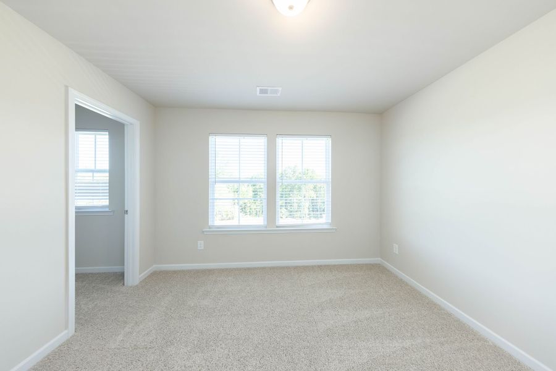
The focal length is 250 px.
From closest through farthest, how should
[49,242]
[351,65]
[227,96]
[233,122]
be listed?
[49,242]
[351,65]
[227,96]
[233,122]

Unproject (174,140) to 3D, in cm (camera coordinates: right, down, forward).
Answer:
(-158, -68, 383)

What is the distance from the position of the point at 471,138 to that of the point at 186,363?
3088mm

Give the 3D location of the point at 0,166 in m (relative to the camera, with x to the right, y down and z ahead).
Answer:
(-1.74, -0.12, 1.57)

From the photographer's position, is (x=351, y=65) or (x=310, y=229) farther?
(x=310, y=229)

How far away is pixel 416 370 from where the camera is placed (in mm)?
1792

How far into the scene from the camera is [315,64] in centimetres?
241

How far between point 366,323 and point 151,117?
3.80 metres

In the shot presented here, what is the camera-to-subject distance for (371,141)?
162 inches

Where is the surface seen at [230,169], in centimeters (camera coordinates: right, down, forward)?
(-74, -26, 395)

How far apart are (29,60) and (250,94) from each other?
2045mm

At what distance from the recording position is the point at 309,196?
4.10 meters

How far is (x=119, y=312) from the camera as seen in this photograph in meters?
2.58

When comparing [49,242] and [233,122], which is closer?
[49,242]

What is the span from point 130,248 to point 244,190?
173cm

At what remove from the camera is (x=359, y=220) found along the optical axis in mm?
4121

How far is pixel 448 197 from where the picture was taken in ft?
8.72

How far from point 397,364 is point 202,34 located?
9.42 ft

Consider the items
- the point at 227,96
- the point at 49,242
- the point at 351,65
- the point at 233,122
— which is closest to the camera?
the point at 49,242

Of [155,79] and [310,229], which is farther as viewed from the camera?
[310,229]

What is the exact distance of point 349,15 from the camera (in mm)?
1700

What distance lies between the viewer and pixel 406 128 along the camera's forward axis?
3424 millimetres

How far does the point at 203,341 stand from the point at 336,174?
9.58 ft
